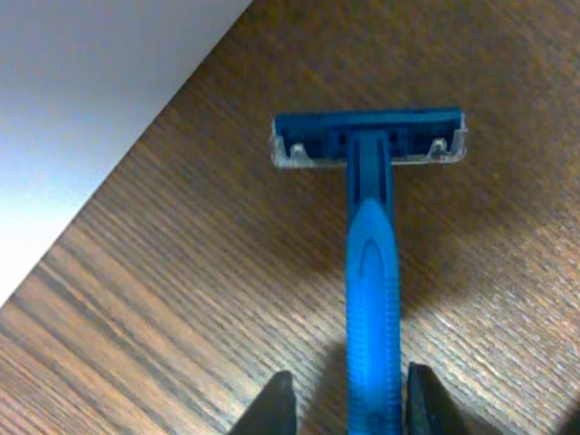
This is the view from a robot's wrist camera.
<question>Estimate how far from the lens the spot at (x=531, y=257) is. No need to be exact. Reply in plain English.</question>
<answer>Seen from the camera, the spot at (x=531, y=257) lies at a depth of 0.10 m.</answer>
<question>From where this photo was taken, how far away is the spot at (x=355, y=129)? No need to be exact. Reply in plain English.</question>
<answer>The spot at (x=355, y=129) has a depth from the camera of 0.10 m.</answer>
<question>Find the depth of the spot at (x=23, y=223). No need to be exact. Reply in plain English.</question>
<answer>The depth of the spot at (x=23, y=223) is 0.12 m.</answer>
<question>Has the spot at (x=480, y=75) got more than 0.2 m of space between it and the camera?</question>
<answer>no</answer>
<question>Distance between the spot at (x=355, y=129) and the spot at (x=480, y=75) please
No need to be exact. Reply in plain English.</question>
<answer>The vector from the spot at (x=355, y=129) to the spot at (x=480, y=75) has a length of 0.03 m.</answer>
